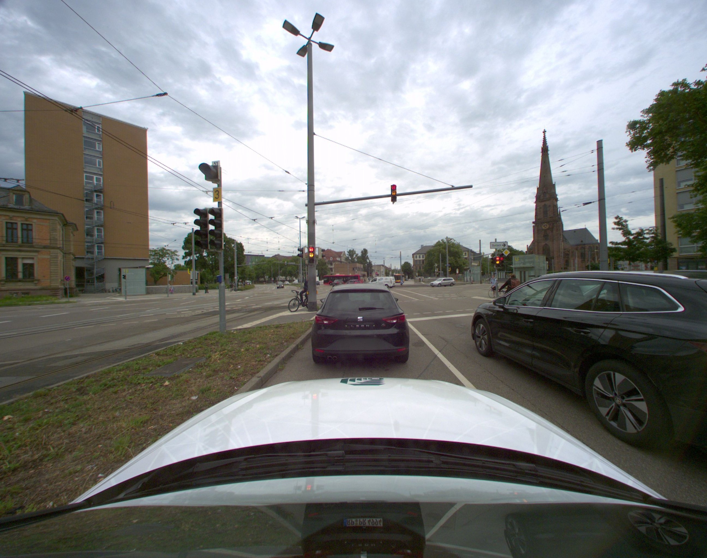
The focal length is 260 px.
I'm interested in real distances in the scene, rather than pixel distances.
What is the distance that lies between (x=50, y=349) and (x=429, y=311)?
1239 cm

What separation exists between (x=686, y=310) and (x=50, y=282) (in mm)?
51644

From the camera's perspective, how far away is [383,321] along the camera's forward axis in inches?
170

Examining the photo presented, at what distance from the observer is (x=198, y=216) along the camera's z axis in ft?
23.0

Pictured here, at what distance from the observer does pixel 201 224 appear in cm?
704

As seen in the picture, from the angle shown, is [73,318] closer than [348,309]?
No

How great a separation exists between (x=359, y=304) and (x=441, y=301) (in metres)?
15.3

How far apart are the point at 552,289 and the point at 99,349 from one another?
31.2 ft

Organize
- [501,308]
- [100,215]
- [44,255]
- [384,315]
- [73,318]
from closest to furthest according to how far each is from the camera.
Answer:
[384,315], [501,308], [73,318], [44,255], [100,215]

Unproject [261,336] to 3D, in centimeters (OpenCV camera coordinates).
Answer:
(-247, 150, 675)

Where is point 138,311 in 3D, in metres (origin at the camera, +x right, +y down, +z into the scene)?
(-13.58, 2.08, 16.36)

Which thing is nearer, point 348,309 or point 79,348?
point 348,309

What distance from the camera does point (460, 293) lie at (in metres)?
27.3

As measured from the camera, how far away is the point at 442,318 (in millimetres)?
10231

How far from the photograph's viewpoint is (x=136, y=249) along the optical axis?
6052 cm

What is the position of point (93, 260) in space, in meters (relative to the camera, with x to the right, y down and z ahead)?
(-54.13, -3.43, 54.09)

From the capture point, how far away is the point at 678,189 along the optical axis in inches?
1284

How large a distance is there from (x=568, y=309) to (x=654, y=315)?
90 centimetres

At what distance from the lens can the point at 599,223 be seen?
1741cm

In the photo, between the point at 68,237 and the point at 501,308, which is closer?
the point at 501,308

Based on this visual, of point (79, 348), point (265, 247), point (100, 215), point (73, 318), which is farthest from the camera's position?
point (100, 215)

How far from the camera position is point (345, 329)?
166 inches

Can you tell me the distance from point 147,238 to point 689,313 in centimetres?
7997
